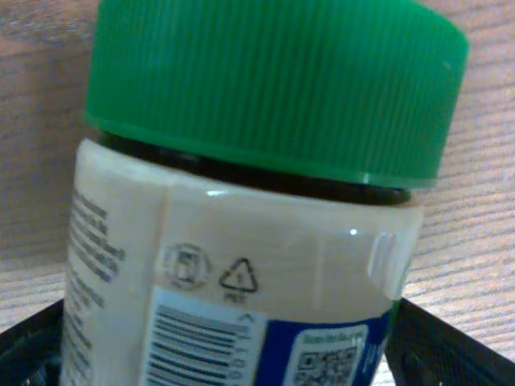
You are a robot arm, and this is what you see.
### Ranked by vertical place in the image, with rank 1 nearest the top edge, which of the jar at (239,269) or the barcode at (197,343) has the higher-numbered rank?
the barcode

### Suppose the image is rotated 180 degrees. Which of the jar at (239,269) or the barcode at (197,343) would end up nearer the bottom edge?
the jar

